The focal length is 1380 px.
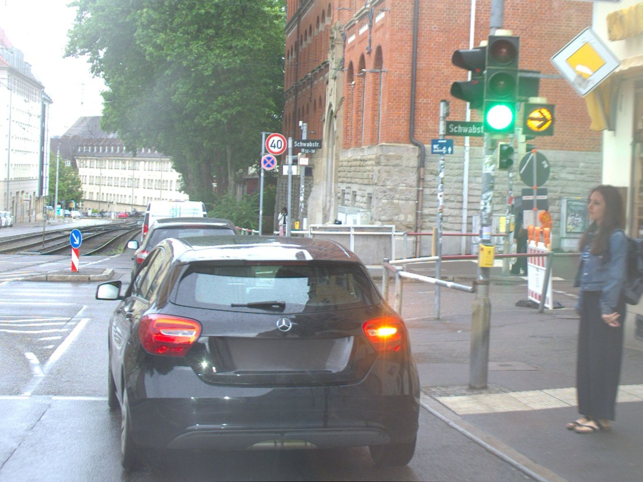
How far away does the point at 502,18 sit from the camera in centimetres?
3786

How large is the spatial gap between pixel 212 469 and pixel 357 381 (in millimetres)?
1028

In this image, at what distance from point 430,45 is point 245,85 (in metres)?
25.7

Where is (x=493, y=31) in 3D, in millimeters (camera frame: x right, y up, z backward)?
(4722, 5718, -37848)

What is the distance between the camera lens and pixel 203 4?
60591 millimetres

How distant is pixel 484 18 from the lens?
37740 mm

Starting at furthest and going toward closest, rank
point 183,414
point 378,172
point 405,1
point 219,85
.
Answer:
point 219,85, point 378,172, point 405,1, point 183,414

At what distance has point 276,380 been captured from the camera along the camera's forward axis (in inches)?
297

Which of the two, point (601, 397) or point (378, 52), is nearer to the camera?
point (601, 397)

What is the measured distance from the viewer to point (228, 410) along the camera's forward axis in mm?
7546

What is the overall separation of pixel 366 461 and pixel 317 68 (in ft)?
229

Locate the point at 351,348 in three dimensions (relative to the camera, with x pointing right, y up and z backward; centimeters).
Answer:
(17, -59, -760)

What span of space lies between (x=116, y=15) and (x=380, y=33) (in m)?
23.5

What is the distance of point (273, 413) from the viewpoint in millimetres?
7442

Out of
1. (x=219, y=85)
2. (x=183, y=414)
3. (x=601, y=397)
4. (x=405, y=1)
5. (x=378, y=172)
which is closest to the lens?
(x=183, y=414)

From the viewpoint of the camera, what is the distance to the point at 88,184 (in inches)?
1176

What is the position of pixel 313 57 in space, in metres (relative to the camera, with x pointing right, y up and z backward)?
(-0.45, 10.52, -79.27)

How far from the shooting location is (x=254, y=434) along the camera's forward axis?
24.4 feet

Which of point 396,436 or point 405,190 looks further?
point 405,190

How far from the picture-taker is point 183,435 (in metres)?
7.41

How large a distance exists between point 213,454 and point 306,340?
79 centimetres

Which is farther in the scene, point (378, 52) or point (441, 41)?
point (378, 52)

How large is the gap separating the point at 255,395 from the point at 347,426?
531 millimetres
